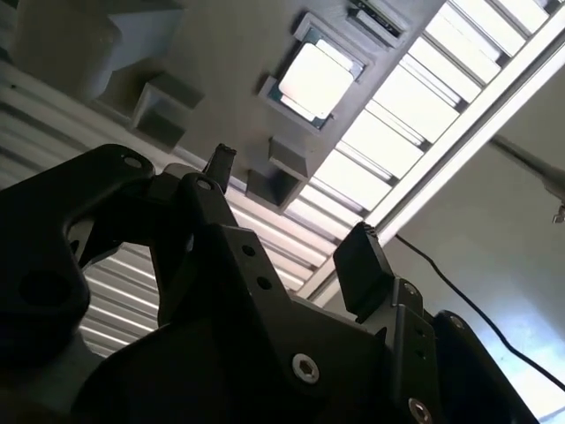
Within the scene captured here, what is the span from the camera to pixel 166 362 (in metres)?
0.06

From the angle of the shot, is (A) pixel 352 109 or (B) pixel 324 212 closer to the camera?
(A) pixel 352 109

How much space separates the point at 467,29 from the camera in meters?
0.25

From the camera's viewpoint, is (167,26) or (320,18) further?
(320,18)

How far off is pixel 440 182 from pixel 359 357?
0.865 feet

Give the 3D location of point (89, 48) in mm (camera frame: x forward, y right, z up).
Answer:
(119, -66, 56)

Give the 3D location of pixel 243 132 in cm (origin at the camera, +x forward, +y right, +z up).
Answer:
(27.6, -3.1, 6.3)

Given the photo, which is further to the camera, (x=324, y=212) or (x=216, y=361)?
(x=324, y=212)

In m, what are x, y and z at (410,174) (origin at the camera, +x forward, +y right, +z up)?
(0.305, 0.112, 0.032)

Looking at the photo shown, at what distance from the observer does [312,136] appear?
279 millimetres

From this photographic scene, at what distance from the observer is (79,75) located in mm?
123

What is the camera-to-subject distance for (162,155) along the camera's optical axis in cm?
29.4

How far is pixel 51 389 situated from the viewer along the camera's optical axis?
0.05 m

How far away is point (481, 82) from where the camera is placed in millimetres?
265

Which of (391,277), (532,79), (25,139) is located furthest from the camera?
(25,139)

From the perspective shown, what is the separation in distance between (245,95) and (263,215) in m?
0.11

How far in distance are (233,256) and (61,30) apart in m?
0.10

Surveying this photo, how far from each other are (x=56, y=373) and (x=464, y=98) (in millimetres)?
303

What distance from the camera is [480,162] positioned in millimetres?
618

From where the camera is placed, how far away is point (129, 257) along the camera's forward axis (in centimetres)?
35.0

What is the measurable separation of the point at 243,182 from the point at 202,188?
196 mm

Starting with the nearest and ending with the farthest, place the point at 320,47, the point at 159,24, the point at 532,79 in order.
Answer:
1. the point at 159,24
2. the point at 320,47
3. the point at 532,79

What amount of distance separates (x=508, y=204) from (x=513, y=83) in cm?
47.5
